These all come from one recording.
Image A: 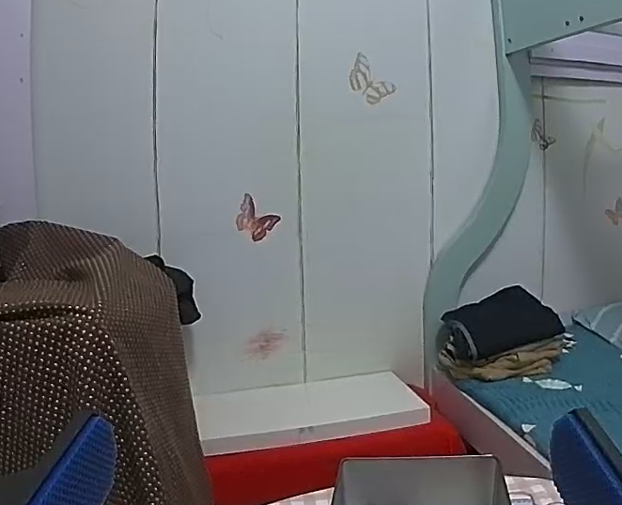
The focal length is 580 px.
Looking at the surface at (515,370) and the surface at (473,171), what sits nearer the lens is the surface at (515,370).
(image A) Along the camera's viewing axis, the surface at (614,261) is 1.9m out.
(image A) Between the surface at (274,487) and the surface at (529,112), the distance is 1.4m.
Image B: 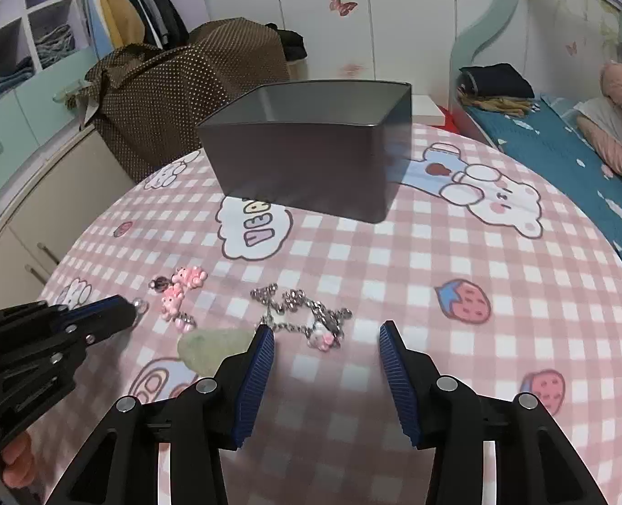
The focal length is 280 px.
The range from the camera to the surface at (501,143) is 0.7m.
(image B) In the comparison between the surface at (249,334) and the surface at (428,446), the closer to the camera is the surface at (428,446).
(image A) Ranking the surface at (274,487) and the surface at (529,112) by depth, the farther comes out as the surface at (529,112).
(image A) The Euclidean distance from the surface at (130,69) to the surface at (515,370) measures 1.4m.
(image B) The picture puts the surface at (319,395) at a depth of 0.1m.
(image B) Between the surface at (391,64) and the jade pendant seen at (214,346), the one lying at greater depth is the surface at (391,64).
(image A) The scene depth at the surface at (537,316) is 1.6m.
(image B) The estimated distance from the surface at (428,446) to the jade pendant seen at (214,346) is 0.1m.
